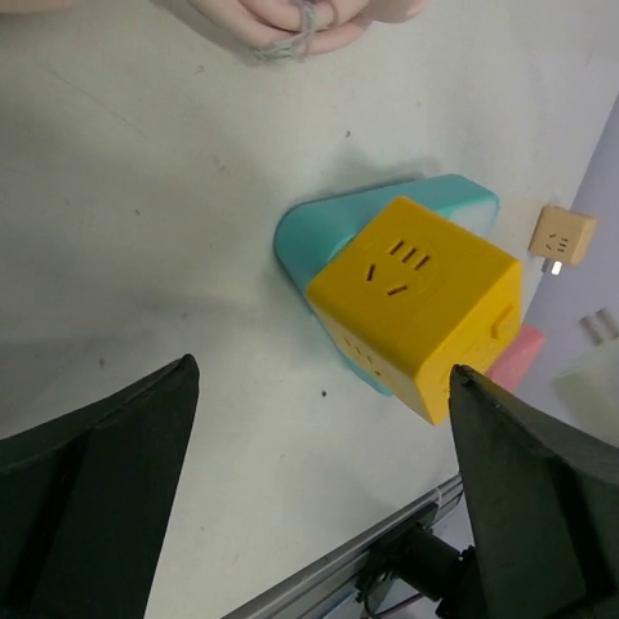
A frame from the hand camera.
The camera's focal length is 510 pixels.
If you cut the picture in two and binned the half with the yellow cube at (x=417, y=299), which half, right or left, did you bin?
(a) left (b) right
=> (b)
Would swinging the camera right bring the yellow cube at (x=417, y=299) closer to the middle of the image?
(a) yes (b) no
=> (a)
